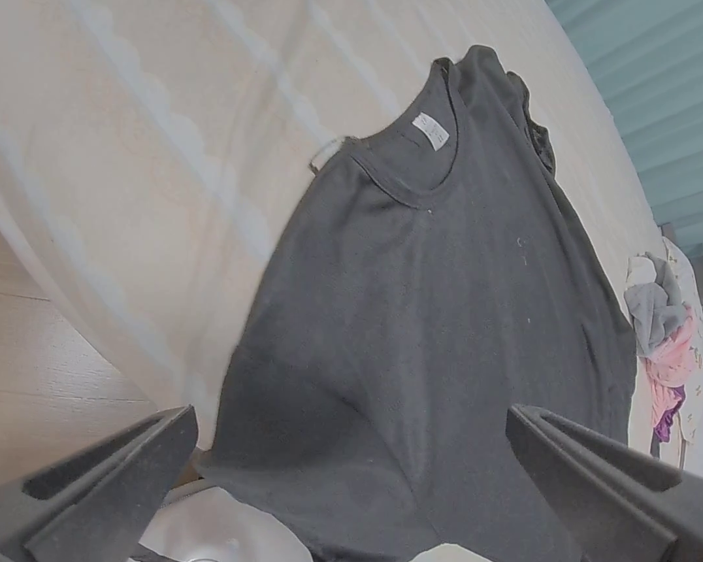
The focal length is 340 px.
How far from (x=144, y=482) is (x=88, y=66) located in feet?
0.589

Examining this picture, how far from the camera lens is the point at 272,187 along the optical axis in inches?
6.75

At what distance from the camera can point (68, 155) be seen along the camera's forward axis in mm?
117

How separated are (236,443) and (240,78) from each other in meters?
0.192

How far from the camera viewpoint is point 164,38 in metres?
0.143

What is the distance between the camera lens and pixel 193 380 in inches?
5.75

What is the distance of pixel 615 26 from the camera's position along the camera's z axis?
3.068 ft

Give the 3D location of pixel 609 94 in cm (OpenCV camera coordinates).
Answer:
(117.1, -81.4, 114.8)

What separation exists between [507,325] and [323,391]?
0.177 m

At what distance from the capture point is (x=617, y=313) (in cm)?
44.3

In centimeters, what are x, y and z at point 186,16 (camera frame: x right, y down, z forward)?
(-9.8, -15.3, 15.1)

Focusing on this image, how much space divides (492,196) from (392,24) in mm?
186

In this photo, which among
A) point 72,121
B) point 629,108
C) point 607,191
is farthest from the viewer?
point 629,108

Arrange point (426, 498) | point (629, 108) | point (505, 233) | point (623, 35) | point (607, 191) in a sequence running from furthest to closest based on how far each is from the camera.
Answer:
point (629, 108) → point (623, 35) → point (607, 191) → point (505, 233) → point (426, 498)

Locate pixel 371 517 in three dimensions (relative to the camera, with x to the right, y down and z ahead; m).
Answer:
(0.011, 0.134, 0.172)

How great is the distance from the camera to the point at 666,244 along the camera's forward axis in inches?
45.03

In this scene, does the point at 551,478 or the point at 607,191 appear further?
the point at 607,191

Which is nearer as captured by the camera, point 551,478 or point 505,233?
point 551,478

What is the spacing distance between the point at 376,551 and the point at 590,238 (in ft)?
1.653

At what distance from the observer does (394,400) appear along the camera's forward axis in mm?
188

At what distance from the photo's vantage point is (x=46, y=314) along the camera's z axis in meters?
0.398

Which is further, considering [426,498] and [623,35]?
[623,35]

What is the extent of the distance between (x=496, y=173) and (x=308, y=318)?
0.774 feet
